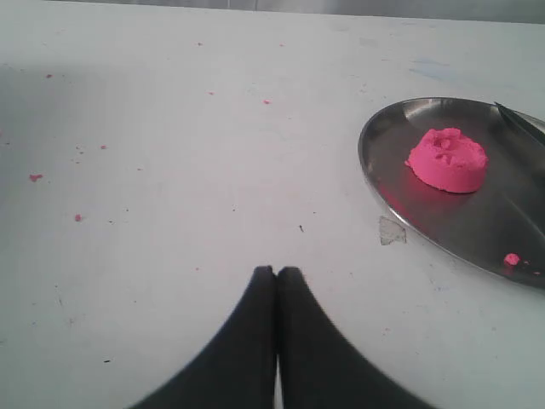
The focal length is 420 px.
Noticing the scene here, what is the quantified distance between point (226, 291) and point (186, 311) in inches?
1.11

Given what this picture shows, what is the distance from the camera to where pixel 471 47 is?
2.094 feet

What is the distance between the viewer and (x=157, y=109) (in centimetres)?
42.8

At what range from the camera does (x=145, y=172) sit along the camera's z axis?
0.354 metres

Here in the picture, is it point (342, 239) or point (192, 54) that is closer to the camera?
point (342, 239)

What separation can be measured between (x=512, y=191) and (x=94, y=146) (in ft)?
1.223

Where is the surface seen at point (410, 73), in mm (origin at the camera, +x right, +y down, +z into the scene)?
(182, -146, 551)

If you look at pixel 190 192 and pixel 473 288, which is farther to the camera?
pixel 190 192

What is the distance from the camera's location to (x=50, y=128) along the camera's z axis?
15.28 inches

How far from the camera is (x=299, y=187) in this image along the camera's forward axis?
35.7cm

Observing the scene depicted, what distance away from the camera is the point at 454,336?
265 mm

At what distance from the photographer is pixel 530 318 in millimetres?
281

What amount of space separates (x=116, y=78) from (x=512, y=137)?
16.93 inches

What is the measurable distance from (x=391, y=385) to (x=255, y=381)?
21 millimetres

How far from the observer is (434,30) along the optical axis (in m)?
0.674

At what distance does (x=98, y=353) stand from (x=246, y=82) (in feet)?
1.106

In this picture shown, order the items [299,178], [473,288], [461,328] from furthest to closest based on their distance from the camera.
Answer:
[299,178] → [473,288] → [461,328]

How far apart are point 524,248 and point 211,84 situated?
344mm

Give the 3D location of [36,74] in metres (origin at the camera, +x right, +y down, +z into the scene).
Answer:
(-0.255, -0.120, 0.458)

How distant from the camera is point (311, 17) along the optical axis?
665mm

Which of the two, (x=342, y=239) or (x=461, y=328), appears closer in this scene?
(x=461, y=328)

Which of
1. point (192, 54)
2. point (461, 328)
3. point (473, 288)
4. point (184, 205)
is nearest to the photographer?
point (461, 328)

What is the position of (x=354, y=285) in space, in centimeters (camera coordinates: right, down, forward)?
(5.7, 6.8, 28.7)
